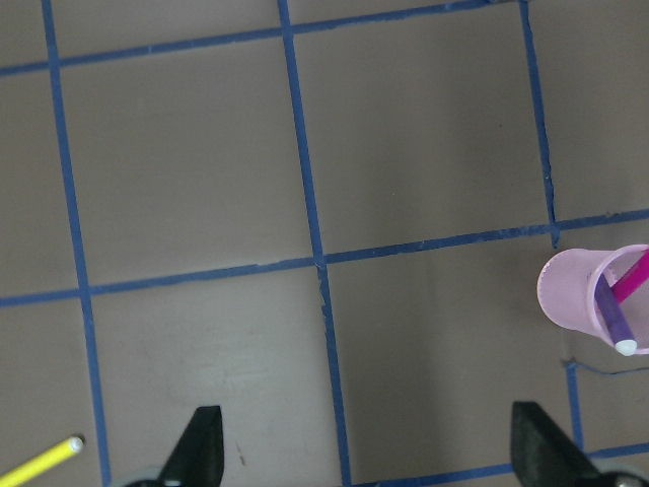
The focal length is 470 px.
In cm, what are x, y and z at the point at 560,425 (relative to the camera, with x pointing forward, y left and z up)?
(49.5, -24.5, -19.4)

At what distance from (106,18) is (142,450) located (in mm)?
431

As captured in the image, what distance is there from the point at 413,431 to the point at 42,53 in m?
0.530

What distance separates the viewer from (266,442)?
482 mm

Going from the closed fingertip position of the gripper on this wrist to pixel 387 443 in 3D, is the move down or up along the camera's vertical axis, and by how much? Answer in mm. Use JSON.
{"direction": "down", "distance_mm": 151}

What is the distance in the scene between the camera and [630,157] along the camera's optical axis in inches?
19.05

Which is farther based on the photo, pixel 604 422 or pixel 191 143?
pixel 604 422

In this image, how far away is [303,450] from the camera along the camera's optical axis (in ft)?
1.587

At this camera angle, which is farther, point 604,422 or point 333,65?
point 604,422

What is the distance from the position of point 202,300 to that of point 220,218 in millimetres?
85

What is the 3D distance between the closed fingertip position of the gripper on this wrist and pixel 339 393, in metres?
0.336

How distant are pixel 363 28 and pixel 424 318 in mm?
297

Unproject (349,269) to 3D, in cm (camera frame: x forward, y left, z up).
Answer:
(47.7, -2.1, -2.7)

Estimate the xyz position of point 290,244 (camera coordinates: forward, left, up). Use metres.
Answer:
(0.473, 0.039, -0.001)

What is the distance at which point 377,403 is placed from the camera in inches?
19.09

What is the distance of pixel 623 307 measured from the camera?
433 millimetres

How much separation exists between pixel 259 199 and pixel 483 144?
23.4cm

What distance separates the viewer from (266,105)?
1.526 ft

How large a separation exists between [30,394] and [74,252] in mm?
151

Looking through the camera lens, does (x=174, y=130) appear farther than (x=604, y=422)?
No

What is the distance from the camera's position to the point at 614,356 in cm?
49.4

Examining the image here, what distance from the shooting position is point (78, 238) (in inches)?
18.28

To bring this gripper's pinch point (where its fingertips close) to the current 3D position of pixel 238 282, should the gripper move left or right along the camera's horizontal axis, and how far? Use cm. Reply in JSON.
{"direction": "left", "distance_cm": 10.3}

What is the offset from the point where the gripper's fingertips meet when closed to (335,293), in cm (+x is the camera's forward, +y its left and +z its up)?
(31.7, 0.6, 0.7)

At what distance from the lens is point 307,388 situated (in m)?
0.481
